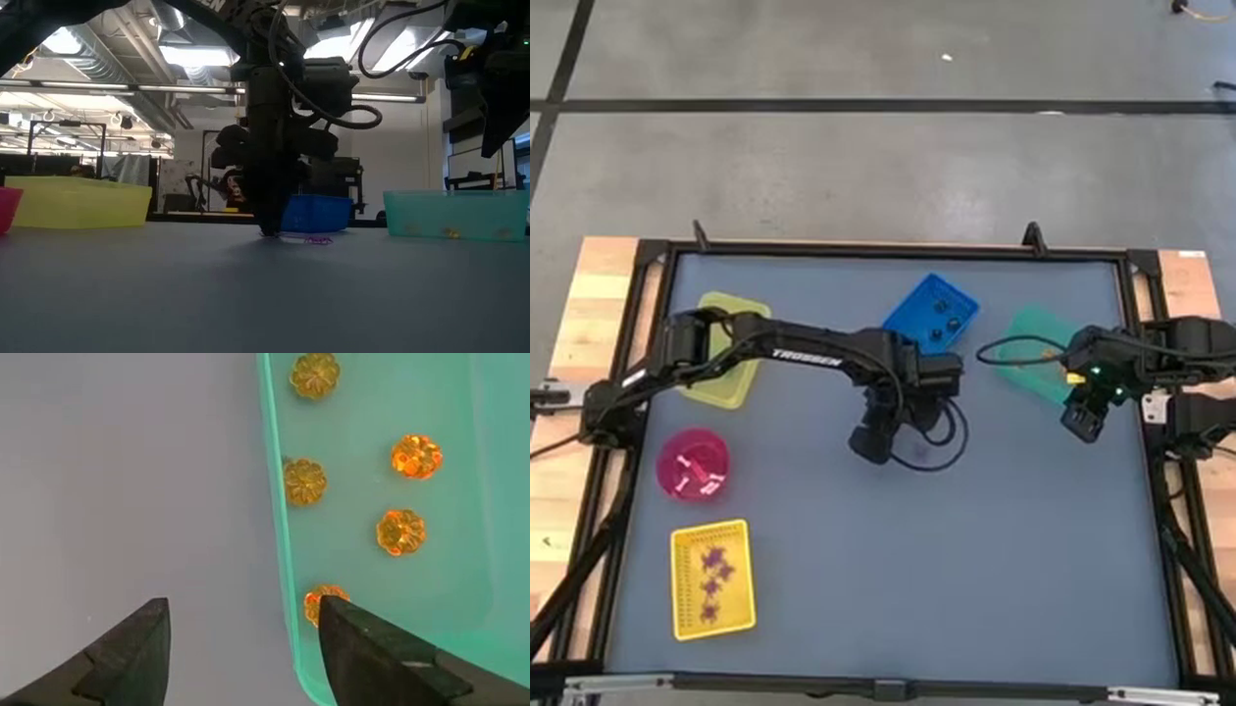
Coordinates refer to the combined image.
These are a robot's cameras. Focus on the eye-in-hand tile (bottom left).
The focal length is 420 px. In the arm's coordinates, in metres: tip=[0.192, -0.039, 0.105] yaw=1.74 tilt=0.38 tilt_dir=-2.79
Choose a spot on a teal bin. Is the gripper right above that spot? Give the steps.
Teal bin: at (450, 566)
Where the gripper would land: (239, 591)
Gap right in the image ~ 0.107 m
Gap up in the image ~ 0.013 m
Image right, in the arm's axes = (cos(yaw), sin(yaw)) = (cos(1.74), sin(1.74)) = (-0.168, 0.986)
Image up, in the arm's axes = (-sin(yaw), cos(yaw)) = (-0.986, -0.168)
Move = gap right * image right + gap up * image up = 0.107 * (-0.168, 0.986) + 0.013 * (-0.986, -0.168) = (-0.031, 0.103) m
Target = tip + move = (0.192, -0.039) + (-0.031, 0.103) = (0.161, 0.064) m
Length of the move = sqrt((-0.031)**2 + 0.103**2) = 0.108 m
Lined up (within 0.02 m)? 0.108 >= 0.02, so no
